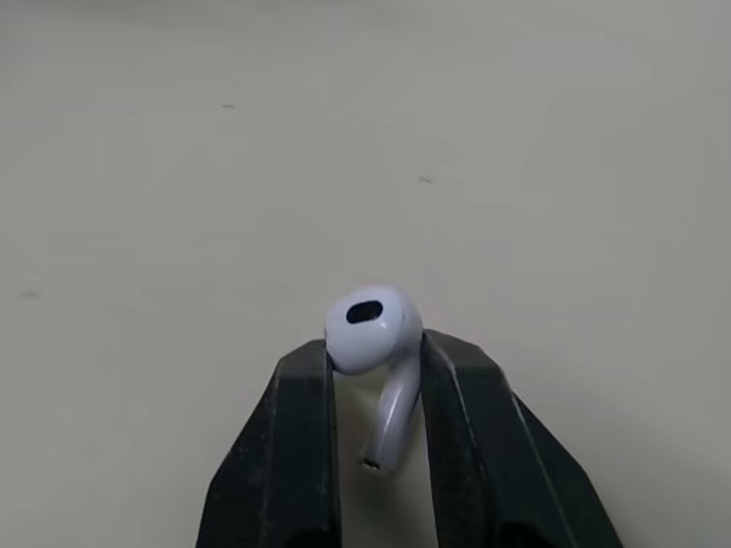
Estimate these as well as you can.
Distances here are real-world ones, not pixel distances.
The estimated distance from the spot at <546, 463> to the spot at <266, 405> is 36 mm.
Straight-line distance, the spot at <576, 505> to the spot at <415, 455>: 36 mm.
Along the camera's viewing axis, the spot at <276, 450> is 66 mm out.
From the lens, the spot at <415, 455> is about 96 mm away.
